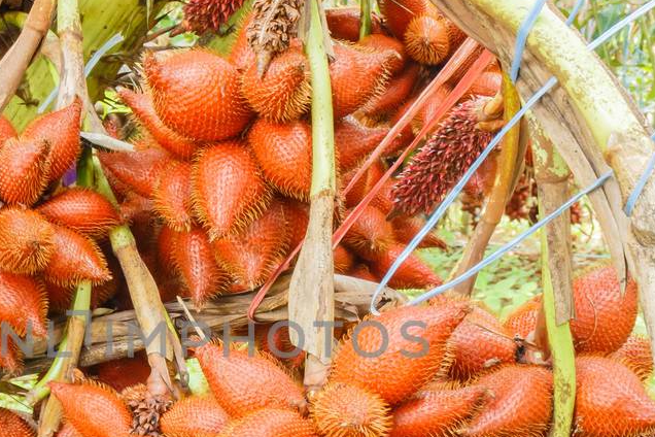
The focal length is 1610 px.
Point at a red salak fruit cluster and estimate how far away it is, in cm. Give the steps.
Location: (250, 161)
Endpoints: (125, 210), (402, 66)
Apparent span = √((402 − 125)² + (210 − 66)²) = 312 px
True span ≈ 15.8 cm
Distance = focal length × true span / apparent span = 1610 × 15.8 / 312 = 81.5 cm
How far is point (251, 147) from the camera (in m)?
0.789
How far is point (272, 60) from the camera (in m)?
0.751
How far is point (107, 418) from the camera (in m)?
0.792
